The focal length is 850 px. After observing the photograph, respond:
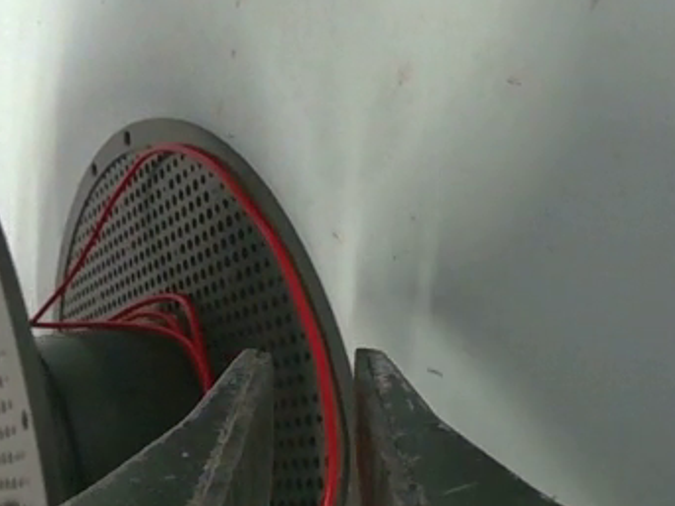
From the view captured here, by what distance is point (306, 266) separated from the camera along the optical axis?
18.6 cm

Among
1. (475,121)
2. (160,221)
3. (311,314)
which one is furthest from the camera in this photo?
(160,221)

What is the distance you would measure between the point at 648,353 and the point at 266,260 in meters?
0.099

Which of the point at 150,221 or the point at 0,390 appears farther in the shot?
the point at 150,221

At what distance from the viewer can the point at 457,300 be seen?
0.148 metres

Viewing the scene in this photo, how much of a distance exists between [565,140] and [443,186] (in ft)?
0.089

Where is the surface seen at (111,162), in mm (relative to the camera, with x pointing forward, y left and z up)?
(267, 72, 29)

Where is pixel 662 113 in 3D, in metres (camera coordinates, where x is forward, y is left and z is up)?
(0.114, -0.043, 0.019)

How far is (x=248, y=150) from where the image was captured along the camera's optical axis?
0.665 ft

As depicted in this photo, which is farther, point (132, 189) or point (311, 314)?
point (132, 189)

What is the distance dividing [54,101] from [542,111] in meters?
0.233

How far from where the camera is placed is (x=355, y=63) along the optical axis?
16.7 centimetres

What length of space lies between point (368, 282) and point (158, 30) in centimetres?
11.4

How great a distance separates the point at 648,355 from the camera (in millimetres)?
118

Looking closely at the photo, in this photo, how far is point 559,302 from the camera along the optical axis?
130mm

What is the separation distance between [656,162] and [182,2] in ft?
0.491

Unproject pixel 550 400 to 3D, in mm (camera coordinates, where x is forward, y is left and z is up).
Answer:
(132, -33, -23)

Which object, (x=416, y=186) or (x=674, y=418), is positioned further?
(x=416, y=186)

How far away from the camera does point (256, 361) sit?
0.135 metres

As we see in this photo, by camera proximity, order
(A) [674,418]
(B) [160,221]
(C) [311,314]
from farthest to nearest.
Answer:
(B) [160,221] > (C) [311,314] > (A) [674,418]

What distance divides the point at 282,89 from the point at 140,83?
3.05 inches

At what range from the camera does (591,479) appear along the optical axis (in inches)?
4.99

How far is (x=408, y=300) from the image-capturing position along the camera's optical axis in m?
0.158
